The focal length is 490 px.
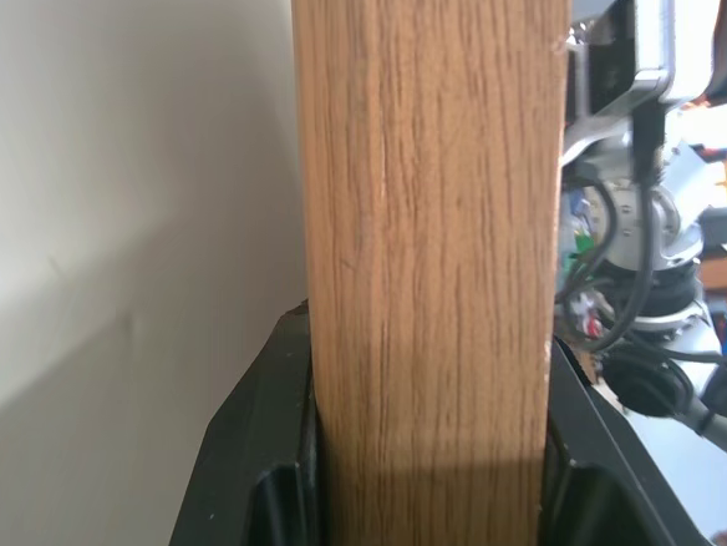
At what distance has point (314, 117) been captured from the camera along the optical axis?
0.06 m

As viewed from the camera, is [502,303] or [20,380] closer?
[502,303]

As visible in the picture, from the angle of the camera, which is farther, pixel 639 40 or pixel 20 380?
pixel 639 40

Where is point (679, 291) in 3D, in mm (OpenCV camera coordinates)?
(194, 11, 302)

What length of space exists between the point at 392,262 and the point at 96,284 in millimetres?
65

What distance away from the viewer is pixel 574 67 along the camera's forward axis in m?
0.20

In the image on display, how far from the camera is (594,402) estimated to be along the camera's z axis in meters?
0.06

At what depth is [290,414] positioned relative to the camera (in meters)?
0.06

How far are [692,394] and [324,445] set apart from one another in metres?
0.37

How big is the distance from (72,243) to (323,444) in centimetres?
6.2

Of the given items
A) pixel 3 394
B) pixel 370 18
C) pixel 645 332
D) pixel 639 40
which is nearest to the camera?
pixel 370 18

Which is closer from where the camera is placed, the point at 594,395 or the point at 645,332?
the point at 594,395

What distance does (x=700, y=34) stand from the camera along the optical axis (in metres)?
0.17

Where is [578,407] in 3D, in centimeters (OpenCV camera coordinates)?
(2.7, 1.7, 6.2)

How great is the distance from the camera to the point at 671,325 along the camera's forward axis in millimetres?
320

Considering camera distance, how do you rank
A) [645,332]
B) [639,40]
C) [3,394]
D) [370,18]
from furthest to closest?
[645,332] → [639,40] → [3,394] → [370,18]

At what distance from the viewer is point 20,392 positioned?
0.08 metres

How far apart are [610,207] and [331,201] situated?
27.5 cm

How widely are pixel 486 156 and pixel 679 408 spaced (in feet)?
1.22

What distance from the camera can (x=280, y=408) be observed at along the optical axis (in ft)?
0.20

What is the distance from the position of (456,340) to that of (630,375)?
344mm

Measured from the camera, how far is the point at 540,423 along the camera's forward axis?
2.29 inches

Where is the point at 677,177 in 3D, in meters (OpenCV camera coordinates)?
(0.172, -0.052, 0.268)
